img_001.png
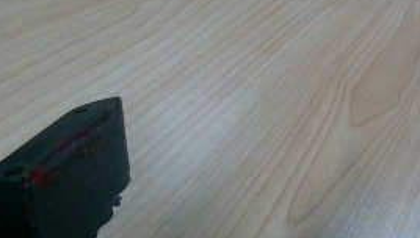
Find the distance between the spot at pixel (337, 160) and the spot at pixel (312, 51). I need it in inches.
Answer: 2.8 in
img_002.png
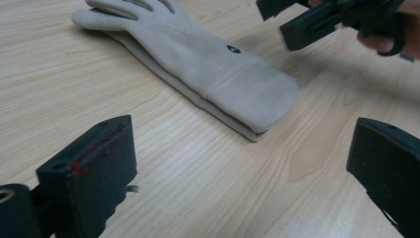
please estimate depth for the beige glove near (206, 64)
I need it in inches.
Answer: 8.4 in
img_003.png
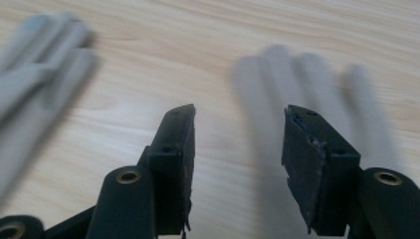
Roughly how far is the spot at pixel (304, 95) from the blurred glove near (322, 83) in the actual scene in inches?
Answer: 0.6 in
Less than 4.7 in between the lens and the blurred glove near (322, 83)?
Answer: no
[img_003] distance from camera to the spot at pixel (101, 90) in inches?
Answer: 8.2 in
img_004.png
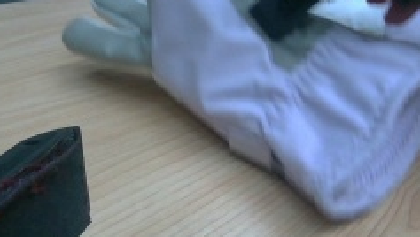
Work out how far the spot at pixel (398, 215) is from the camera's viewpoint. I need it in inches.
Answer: 6.9 in
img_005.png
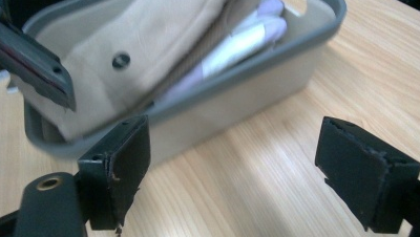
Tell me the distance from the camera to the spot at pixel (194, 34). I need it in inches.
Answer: 7.1 in
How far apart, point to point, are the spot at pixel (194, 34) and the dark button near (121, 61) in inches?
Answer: 2.4 in
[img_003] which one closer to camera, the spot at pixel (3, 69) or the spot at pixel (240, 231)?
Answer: the spot at pixel (240, 231)
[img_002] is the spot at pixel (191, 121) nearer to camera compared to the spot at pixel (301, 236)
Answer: no
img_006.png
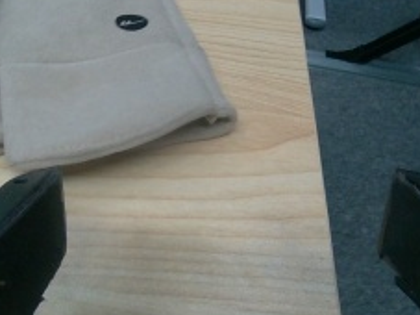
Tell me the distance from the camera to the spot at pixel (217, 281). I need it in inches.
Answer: 4.7 in
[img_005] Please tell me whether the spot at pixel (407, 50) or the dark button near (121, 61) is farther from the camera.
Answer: the spot at pixel (407, 50)
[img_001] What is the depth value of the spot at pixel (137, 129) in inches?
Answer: 5.5 in
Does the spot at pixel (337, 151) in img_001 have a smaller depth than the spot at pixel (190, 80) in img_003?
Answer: yes
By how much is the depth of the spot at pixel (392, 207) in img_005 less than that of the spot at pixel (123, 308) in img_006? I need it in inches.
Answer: 1.7 in
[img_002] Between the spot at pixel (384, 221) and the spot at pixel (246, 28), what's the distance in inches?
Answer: 10.8 in
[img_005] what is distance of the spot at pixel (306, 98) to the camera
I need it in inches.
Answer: 9.6 in
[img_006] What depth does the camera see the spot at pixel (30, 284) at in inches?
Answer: 3.0 in
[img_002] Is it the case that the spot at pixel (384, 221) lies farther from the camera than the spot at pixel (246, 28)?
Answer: no
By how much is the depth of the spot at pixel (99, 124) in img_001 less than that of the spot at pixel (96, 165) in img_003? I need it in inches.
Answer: 4.0 in
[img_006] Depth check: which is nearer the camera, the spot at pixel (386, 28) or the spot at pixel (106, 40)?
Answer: the spot at pixel (106, 40)
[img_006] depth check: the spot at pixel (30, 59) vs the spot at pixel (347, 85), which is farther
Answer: the spot at pixel (347, 85)
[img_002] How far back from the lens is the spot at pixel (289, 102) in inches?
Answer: 7.7 in
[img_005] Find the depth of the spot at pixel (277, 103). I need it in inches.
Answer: 9.7 in
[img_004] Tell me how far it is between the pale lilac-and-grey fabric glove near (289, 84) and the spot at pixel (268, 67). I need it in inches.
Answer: 0.6 in
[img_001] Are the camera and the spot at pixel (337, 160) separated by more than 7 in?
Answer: no
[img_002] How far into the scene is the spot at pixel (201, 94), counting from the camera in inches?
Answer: 8.1 in
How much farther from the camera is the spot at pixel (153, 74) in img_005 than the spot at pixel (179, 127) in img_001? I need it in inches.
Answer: 1.4 in
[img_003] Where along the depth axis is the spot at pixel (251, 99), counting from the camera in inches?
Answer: 7.9 in
